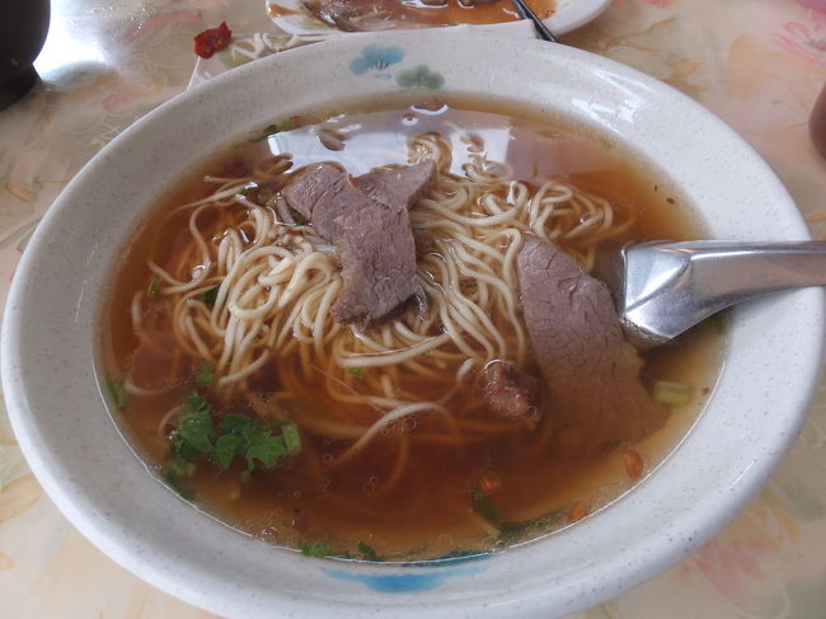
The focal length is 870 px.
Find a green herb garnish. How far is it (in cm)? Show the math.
Pixel: (225, 441)
Opposite edges: (170, 445), (300, 437)
Size in pixels = sqrt((300 - 170)^2 + (445 - 437)^2) = 130 px
True size ≈ 3.3 cm
Distance from the camera = focal length * true size / size in pixels = 870 * 3.3 / 130 = 22.1 cm
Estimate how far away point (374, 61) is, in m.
0.292
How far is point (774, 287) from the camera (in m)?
0.211
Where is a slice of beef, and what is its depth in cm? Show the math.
Pixel: (583, 352)
Opposite edges: (533, 238), (622, 439)
Size in pixels = sqrt((622 - 533)^2 + (439 - 238)^2) = 220 px
True size ≈ 6.0 cm
Distance from the camera = focal length * true size / size in pixels = 870 * 6.0 / 220 = 23.7 cm
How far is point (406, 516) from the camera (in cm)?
21.3
